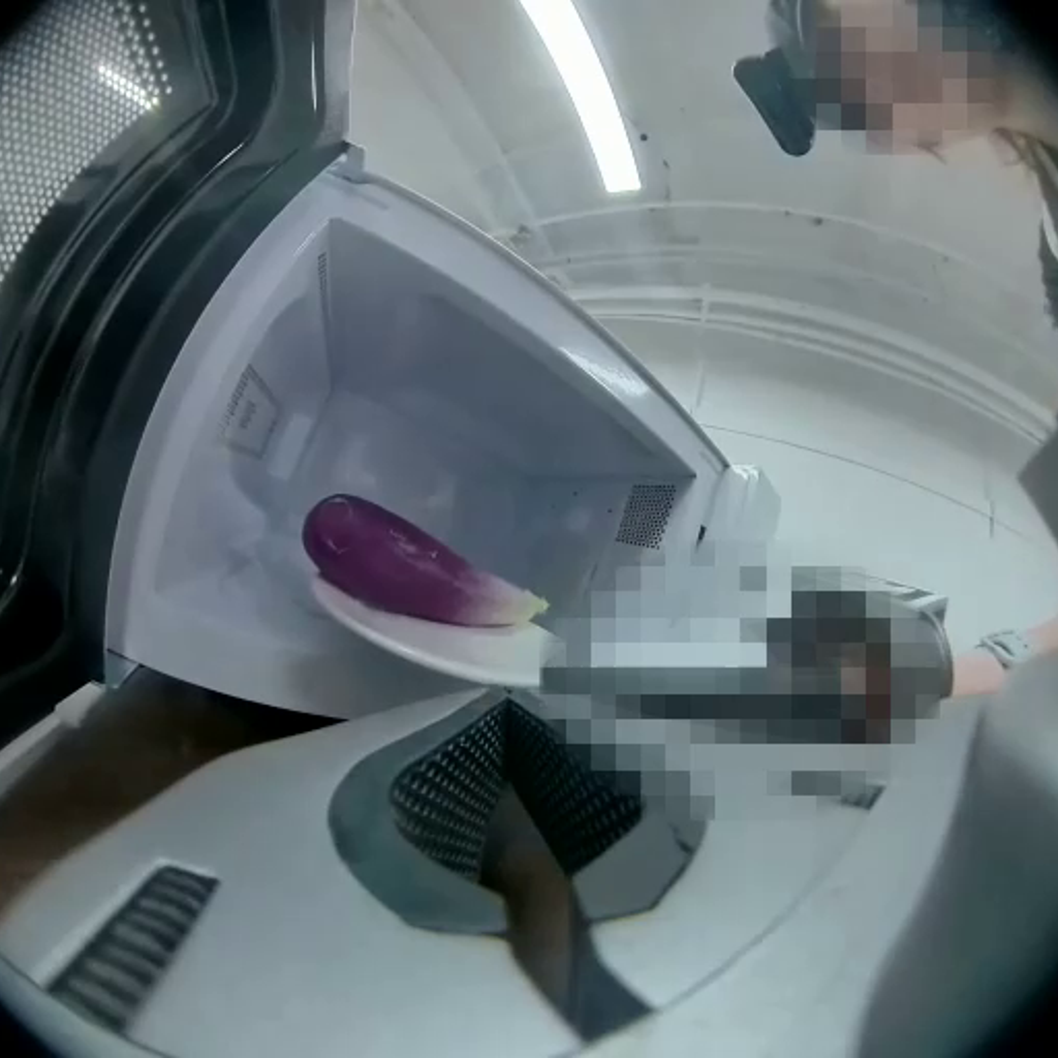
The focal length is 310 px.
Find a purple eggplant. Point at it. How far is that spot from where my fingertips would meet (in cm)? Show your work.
Where the fingertips would meet: pixel (536, 671), depth ≈ 11.0 cm
Purple eggplant: pixel (364, 548), depth ≈ 13.9 cm
Forward = object depth - fingertip depth = 13.9 - 11.0 = 2.9 cm
Right of the fingertips ≈ -7.9 cm
Down from the fingertips ≈ -4.4 cm
Distance = √(forward² + right² + down²) = √(2.9² + (-7.9)² + (-4.4)²) = 9.5 cm
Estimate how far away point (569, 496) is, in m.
0.343
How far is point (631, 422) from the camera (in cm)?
18.9
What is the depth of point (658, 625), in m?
0.215
